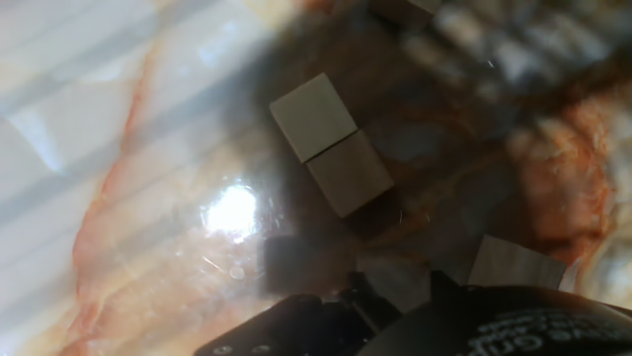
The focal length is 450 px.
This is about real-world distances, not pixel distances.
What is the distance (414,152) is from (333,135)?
55mm

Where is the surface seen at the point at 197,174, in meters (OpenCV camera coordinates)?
(-0.063, -0.003, 0.226)

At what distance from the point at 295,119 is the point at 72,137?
11.4 centimetres

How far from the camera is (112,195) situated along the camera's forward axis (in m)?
0.223

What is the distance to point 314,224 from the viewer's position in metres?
0.231

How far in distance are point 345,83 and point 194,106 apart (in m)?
0.078

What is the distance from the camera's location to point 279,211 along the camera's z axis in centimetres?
22.9

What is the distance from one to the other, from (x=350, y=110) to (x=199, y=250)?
10.5 cm

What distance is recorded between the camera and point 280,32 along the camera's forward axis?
22.9 centimetres

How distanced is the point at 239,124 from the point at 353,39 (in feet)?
0.240

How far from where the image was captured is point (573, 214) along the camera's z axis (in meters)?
0.241

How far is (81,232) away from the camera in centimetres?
22.2

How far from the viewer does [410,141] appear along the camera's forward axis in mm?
234

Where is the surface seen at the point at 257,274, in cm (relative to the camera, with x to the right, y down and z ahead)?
(-3.3, 4.8, 22.9)

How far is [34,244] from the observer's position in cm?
22.1

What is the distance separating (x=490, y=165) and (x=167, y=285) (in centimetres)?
17.8

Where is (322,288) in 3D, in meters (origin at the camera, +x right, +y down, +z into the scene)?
(0.000, 0.056, 0.231)

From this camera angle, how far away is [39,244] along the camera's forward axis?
0.221 m
